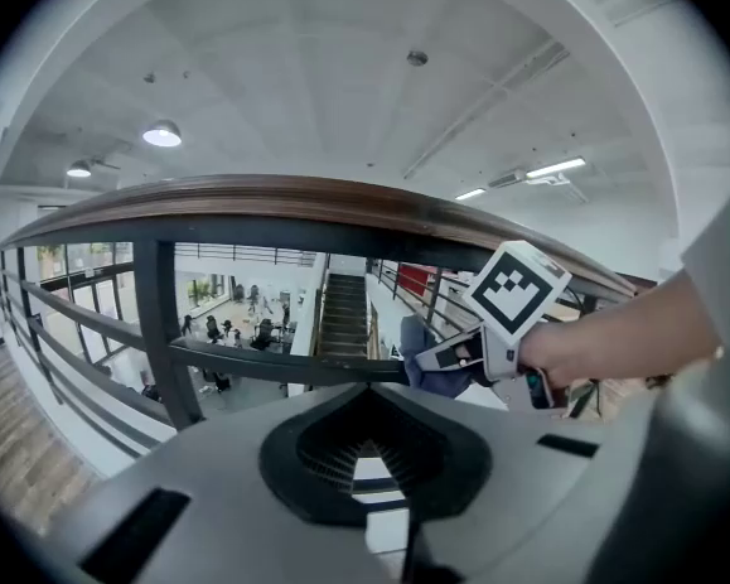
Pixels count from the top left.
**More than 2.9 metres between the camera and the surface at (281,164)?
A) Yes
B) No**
A

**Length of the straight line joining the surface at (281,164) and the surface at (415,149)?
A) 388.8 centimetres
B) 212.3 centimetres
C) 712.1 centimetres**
A

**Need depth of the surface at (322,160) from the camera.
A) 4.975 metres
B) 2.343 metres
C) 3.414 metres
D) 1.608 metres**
A

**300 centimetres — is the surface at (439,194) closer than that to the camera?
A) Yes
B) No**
B

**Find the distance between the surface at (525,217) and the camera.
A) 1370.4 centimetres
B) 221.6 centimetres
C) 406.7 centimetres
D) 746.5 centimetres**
C

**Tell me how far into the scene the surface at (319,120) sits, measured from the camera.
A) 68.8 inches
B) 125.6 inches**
B

